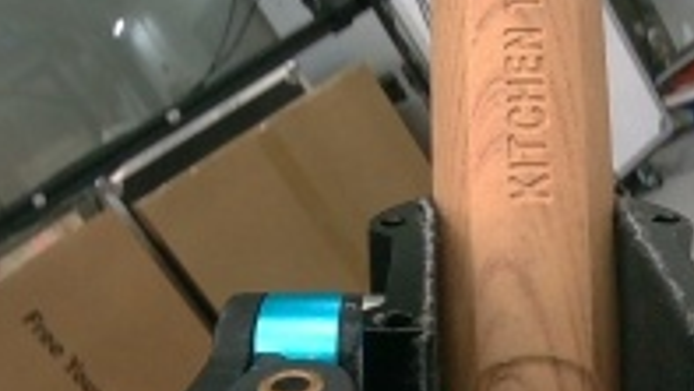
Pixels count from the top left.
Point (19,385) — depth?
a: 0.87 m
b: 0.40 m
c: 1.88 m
c
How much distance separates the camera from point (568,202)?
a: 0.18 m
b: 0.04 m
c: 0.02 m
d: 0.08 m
d
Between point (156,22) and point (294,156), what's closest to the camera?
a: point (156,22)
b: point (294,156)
b
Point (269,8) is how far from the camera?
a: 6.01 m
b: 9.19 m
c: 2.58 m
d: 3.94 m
c
